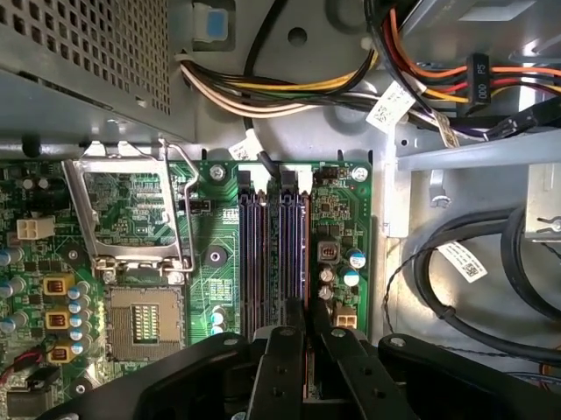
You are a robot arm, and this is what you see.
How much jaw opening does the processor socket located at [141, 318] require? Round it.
Something like 4 cm.
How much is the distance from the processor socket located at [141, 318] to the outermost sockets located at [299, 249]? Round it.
Approximately 9 cm.
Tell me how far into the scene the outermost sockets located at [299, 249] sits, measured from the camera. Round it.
Close to 16 cm.
